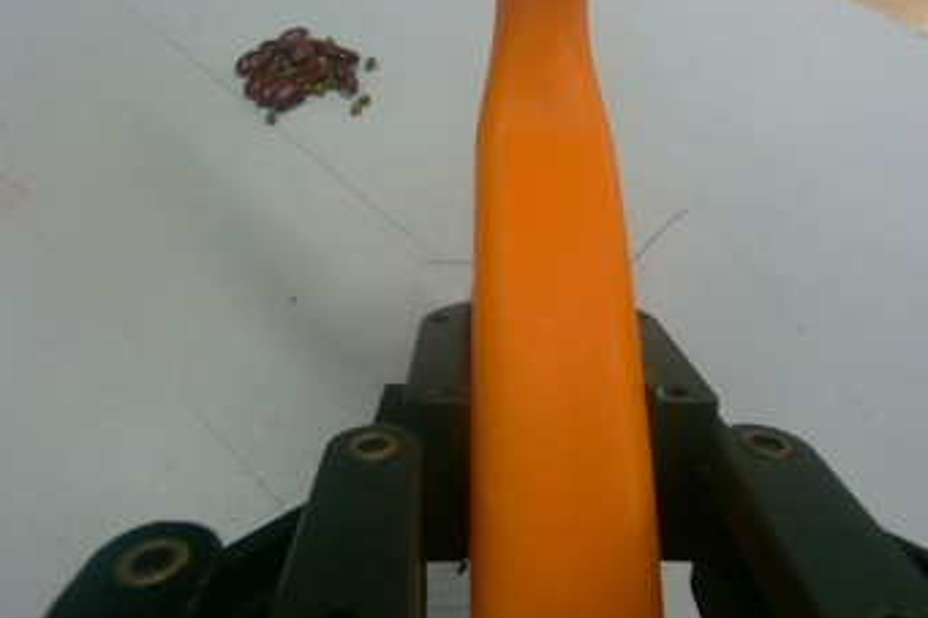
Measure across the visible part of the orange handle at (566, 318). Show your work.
True span ~ 2.2 cm
Edges: (474, 318), (635, 318)
Apparent span = 635 - 474 = 161 px
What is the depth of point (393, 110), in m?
0.25
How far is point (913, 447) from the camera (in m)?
0.19
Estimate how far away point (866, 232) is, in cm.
23.9
